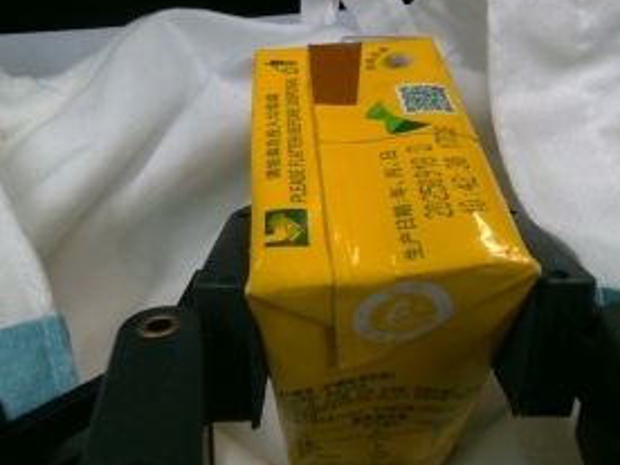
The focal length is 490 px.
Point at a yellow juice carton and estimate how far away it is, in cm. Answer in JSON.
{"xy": [394, 266], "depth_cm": 6.4}
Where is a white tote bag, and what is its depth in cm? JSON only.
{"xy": [39, 230], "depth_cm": 13.1}
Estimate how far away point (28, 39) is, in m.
0.289
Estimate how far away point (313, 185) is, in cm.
7.3
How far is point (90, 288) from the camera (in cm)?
15.0
